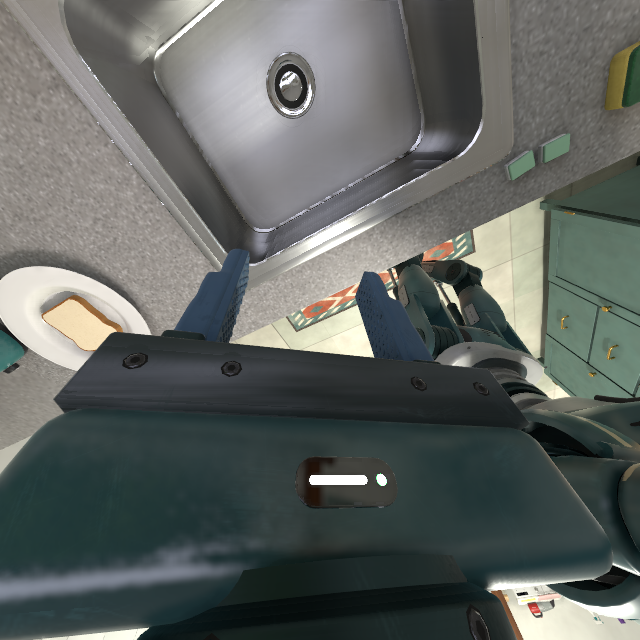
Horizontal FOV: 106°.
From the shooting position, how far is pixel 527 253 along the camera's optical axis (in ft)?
4.75

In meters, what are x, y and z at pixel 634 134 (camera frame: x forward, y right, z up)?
(0.379, 0.493, 0.291)

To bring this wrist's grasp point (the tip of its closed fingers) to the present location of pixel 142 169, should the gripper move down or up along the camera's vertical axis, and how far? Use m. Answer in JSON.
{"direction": "up", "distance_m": 0.201}

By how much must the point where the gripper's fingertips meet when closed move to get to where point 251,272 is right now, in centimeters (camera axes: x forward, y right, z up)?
(31.9, -12.5, 6.5)

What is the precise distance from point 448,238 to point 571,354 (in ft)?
5.70

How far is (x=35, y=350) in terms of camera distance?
51.7 centimetres

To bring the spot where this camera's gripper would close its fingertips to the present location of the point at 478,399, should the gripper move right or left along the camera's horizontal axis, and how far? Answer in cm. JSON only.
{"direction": "right", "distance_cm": 5.3}

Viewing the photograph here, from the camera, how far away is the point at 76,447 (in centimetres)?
3.9

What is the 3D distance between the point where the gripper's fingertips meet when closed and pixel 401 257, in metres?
0.37

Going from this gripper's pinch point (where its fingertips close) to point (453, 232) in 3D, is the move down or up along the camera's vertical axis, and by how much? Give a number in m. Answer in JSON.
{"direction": "up", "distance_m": 0.135}

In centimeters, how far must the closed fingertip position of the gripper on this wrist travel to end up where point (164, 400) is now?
11.2

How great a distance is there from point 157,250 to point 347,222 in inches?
13.67

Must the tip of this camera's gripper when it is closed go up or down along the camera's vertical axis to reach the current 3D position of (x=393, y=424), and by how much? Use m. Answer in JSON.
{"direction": "down", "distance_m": 0.052}

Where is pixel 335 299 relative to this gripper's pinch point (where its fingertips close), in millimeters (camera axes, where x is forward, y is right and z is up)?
(1403, 108, 104)

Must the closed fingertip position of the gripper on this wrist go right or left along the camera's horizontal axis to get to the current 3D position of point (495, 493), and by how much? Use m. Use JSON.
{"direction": "right", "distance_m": 0.044}

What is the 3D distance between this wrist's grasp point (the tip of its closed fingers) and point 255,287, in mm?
362

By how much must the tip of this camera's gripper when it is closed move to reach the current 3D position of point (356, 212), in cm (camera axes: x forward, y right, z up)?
(27.0, 7.2, 15.9)

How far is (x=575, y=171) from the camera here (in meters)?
0.40

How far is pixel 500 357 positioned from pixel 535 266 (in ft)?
4.48

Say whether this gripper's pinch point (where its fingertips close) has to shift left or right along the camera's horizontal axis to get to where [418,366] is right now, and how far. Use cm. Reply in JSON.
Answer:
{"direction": "right", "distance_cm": 3.8}
